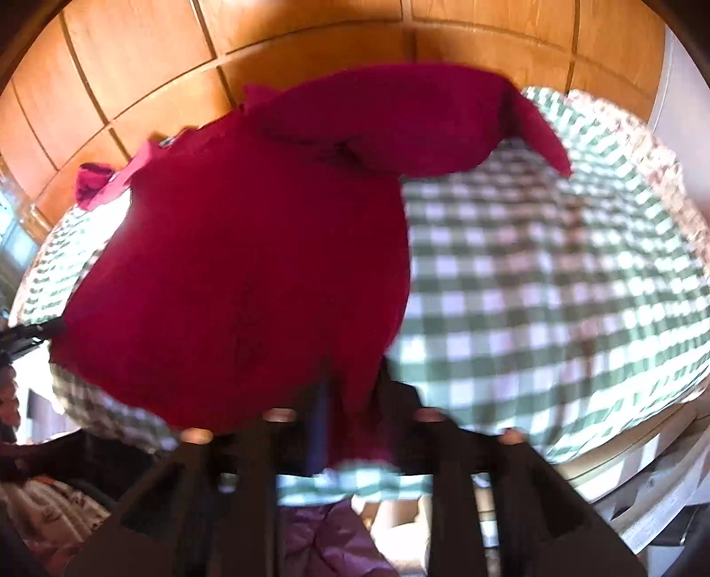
Query: If I'm looking through this camera, how far away is the surface at column 430, row 361?
[a] 15.7 centimetres
[b] 34.0 centimetres
Result: a
Query: Tell me the distance between the surface at column 475, row 412 and the surface at column 503, row 271.
[a] 5.3 centimetres
[b] 32.5 centimetres
[c] 9.7 centimetres
[d] 17.8 centimetres
Result: c
Query: So how much further back is the surface at column 527, row 405 than the surface at column 443, row 511, then?
[a] 9.3 centimetres
[b] 18.7 centimetres
[c] 37.6 centimetres
Result: a
Query: What is the true 3D distance from the surface at column 527, row 405 to the surface at column 443, row 511?
[a] 27.5 centimetres
[b] 13.1 centimetres
Result: b
Query: Tell me if the surface at column 218, row 105 is nearer to the camera than 20 centimetres.
[a] Yes
[b] No
Result: b
Query: Which is closer: the surface at column 503, row 271, the surface at column 470, row 438?
[a] the surface at column 470, row 438
[b] the surface at column 503, row 271
Result: a
Query: the depth at the surface at column 475, row 412?
[a] 23.4 centimetres
[b] 14.0 centimetres
Result: b
Query: Quick check: how far is the surface at column 430, row 361 from the surface at column 218, row 105?
[a] 68.5 centimetres
[b] 18.9 centimetres
[c] 130.4 centimetres
[d] 36.0 centimetres
Result: a
